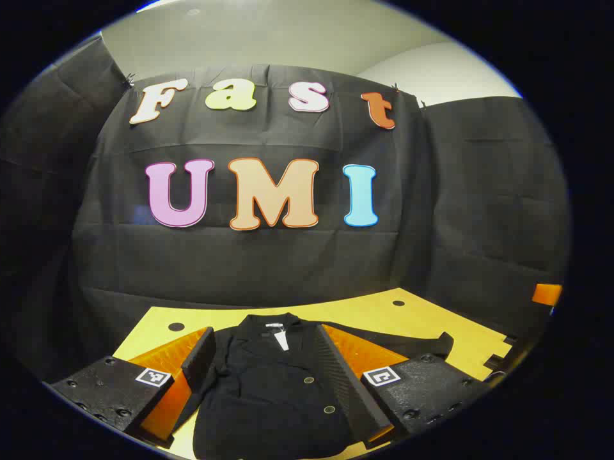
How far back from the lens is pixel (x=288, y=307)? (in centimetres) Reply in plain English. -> In camera coordinates, pixel (x=288, y=307) has a depth of 65.5 centimetres.
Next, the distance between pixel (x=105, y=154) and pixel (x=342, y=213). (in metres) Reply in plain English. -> The estimated distance from pixel (x=342, y=213) to pixel (x=105, y=154) is 1.104 metres.
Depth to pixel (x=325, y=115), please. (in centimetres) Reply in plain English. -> The depth of pixel (x=325, y=115) is 73.9 centimetres.
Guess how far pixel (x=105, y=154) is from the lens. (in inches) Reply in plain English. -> Pixel (x=105, y=154) appears at a camera distance of 19.8 inches.
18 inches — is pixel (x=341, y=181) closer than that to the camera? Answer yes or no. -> no
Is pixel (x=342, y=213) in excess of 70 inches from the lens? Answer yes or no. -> no
